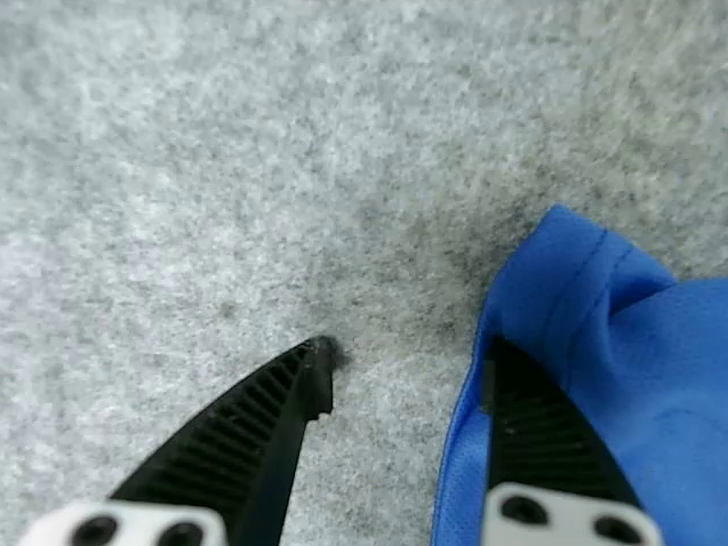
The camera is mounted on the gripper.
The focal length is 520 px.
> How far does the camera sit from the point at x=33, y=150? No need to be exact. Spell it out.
Ninety-eight millimetres.
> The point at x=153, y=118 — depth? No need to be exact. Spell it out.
Ninety-eight millimetres.
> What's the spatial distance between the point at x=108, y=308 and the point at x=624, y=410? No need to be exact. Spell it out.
One hundred twelve millimetres.
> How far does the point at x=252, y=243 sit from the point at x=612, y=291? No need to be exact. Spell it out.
Seventy-four millimetres.
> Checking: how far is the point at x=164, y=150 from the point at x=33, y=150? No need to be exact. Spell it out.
Twenty-five millimetres.
